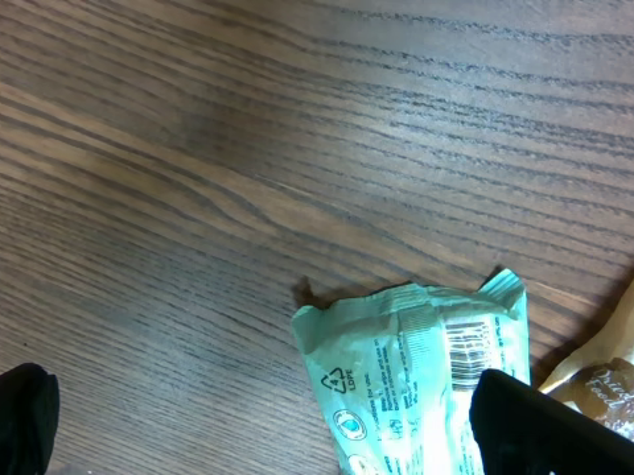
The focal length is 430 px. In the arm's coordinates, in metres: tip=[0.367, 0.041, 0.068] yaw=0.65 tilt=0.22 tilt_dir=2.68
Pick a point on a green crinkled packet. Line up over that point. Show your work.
Green crinkled packet: at (420, 376)
Where the gripper would land: (272, 276)
Gap right in the image ≈ 0.052 m
Gap up in the image ≈ -0.026 m
Image right, in the arm's axes = (cos(yaw), sin(yaw)) = (cos(0.65), sin(0.65)) = (0.796, 0.605)
Image up, in the arm's axes = (-sin(yaw), cos(yaw)) = (-0.605, 0.796)
Move = gap right · image right + gap up · image up = 0.052 · (0.796, 0.605) + (-0.026) · (-0.605, 0.796) = (0.057, 0.011) m
New position = tip + move = (0.367, 0.041) + (0.057, 0.011) = (0.424, 0.052) m
Distance to move = √(0.057² + 0.011²) = 0.058 m
Already lined up (within 0.02 m)? 0.058 ≥ 0.02, so no
